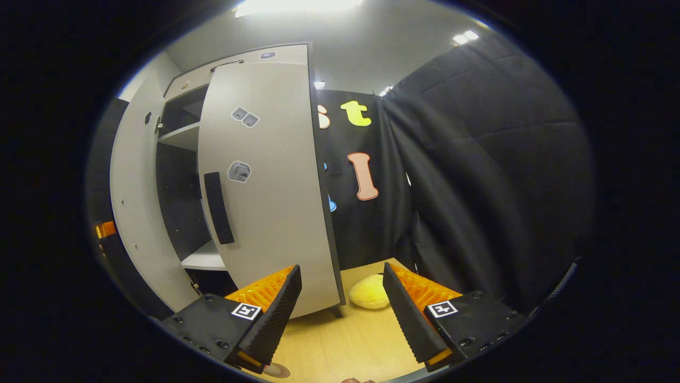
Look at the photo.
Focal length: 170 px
Looking at this photo, what's the depth of the spot at (294, 147)? 13 in
Checking: how far is the spot at (362, 143) from my camera right now? 38 in
Camera distance of the spot at (217, 133)? 10 in
What's the distance to the spot at (370, 181) from the camera position? 37 in
What distance is the spot at (232, 235) from the camera at? 11 in
How far away does the spot at (401, 187) sit from the point where this was shot? 39 in
